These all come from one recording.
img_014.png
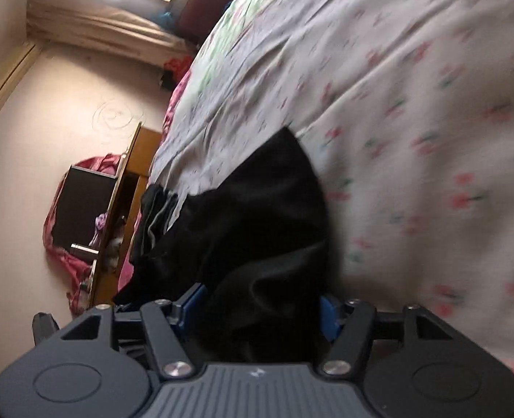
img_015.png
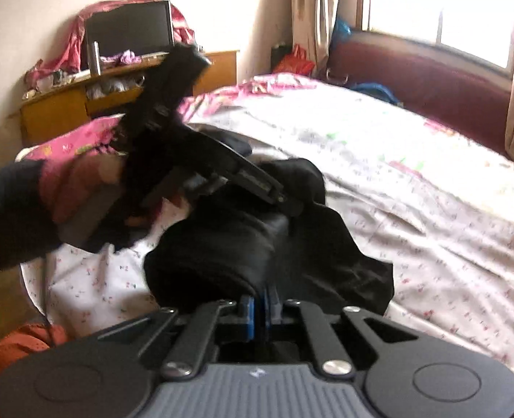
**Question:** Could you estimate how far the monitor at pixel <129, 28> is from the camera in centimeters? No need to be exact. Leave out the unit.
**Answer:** 131

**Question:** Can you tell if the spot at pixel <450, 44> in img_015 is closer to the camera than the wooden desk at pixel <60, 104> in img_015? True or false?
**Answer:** False

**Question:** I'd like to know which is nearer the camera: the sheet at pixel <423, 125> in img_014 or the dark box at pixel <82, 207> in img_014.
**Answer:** sheet

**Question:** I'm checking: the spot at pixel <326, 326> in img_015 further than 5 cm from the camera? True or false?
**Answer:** True

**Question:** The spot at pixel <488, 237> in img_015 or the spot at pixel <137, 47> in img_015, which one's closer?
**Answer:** spot at pixel <488, 237> in img_015

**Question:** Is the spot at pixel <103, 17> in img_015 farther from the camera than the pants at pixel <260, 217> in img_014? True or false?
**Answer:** True

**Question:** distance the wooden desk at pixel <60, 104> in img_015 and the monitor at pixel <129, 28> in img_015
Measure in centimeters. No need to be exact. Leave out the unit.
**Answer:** 70

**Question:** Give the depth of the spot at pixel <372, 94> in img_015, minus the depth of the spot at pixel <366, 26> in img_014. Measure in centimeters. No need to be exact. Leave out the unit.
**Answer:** 154

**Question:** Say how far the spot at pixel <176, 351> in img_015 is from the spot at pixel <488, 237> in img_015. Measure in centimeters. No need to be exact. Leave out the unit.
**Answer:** 65

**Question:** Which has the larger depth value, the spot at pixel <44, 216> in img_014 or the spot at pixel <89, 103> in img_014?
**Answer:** spot at pixel <89, 103> in img_014

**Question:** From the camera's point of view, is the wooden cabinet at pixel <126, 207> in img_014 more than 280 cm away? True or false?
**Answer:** False

